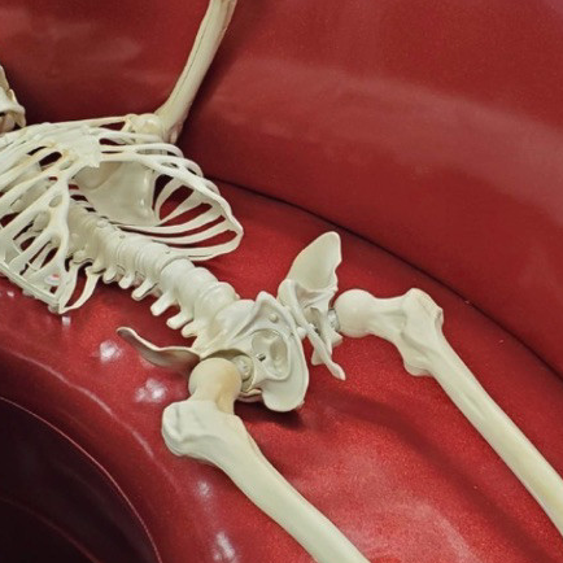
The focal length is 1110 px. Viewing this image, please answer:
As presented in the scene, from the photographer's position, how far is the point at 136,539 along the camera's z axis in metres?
1.18

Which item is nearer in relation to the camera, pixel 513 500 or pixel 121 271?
pixel 513 500

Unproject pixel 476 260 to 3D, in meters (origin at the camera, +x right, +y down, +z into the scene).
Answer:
(0.22, -0.02, 1.25)

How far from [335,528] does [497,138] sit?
47 cm

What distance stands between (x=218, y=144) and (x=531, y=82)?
19.8 inches

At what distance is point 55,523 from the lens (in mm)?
1365

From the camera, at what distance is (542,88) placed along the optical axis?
1119 millimetres

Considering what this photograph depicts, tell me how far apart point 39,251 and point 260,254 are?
0.28 m

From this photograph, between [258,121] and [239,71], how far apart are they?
69 mm

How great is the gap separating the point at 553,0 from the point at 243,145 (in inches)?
19.7

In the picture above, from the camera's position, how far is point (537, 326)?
46.6 inches

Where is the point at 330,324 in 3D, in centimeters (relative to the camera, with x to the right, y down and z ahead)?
(5, 4, 113)

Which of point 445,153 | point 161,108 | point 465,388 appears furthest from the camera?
point 161,108

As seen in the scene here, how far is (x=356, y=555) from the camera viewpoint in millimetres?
901

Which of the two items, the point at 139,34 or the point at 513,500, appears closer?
the point at 513,500

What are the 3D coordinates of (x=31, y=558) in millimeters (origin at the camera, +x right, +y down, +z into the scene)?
(-322, 358, 1453)

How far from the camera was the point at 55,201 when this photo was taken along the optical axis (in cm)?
135

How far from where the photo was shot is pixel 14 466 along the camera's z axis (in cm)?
135

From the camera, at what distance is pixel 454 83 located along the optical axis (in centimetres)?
121

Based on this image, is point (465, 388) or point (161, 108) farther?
point (161, 108)

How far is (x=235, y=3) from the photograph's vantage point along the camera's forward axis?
1401 millimetres

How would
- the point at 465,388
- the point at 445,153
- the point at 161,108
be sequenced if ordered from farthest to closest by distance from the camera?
the point at 161,108 > the point at 445,153 > the point at 465,388
